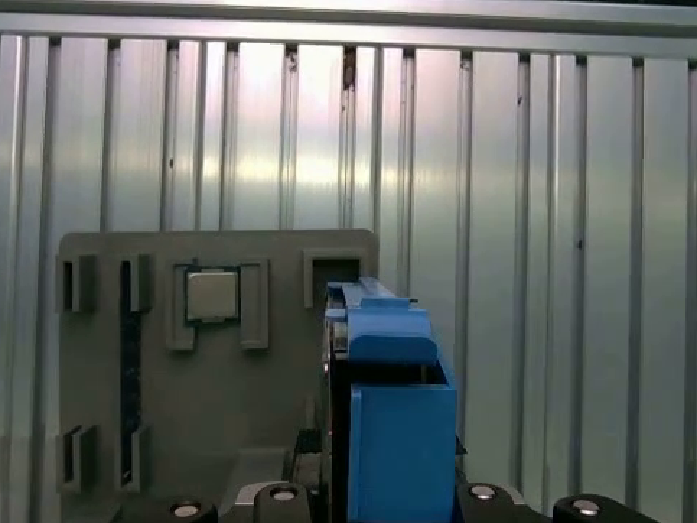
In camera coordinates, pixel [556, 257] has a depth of 15.5 in.
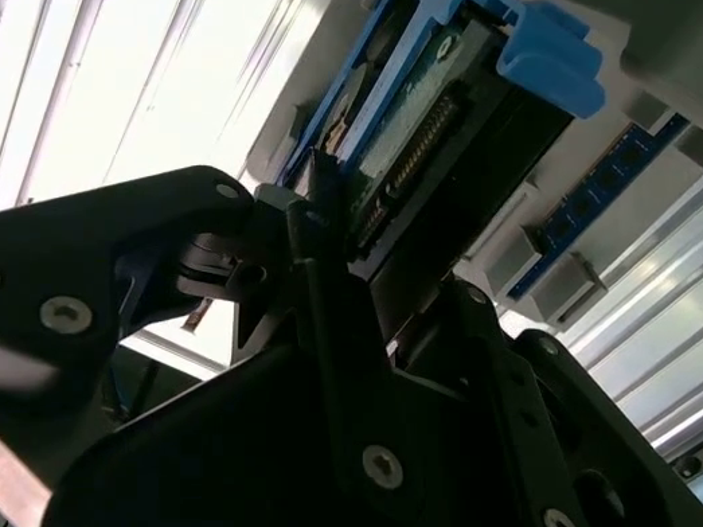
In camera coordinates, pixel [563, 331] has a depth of 12.3 in.
